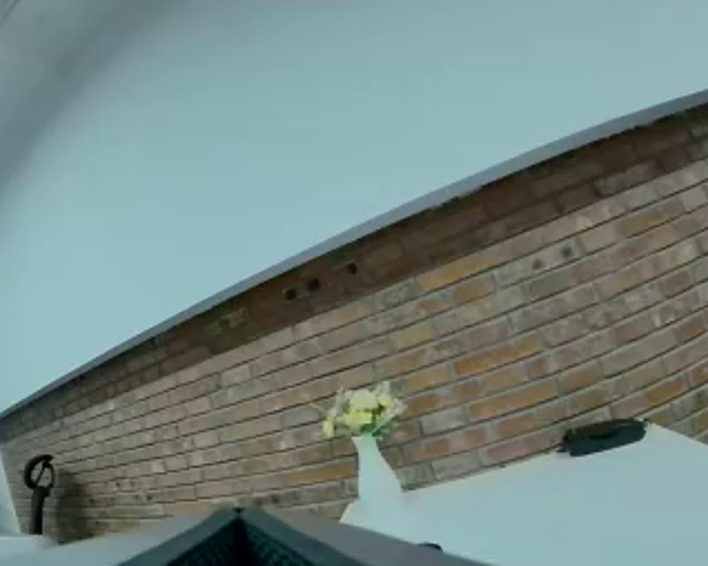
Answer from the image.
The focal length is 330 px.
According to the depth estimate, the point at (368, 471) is 0.736 m from the camera.
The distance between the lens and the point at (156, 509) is 0.936 m.
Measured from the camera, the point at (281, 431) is 0.912 m away.
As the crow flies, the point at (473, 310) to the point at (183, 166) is 0.944 m.
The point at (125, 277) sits 0.957 m from the camera.
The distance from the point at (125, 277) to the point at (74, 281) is 0.315 m.
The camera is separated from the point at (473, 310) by 0.878 m.
